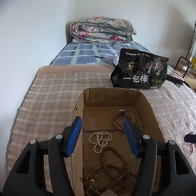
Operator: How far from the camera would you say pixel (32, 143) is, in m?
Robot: About 0.062m
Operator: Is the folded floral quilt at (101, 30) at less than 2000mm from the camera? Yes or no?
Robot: Yes
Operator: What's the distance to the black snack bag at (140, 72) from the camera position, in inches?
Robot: About 11.7in
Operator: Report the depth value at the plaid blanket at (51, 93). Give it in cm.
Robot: About 29.7cm
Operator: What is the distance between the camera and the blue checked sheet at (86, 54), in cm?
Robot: About 60.8cm
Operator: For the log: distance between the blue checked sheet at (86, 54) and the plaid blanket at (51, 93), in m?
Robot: About 0.437m
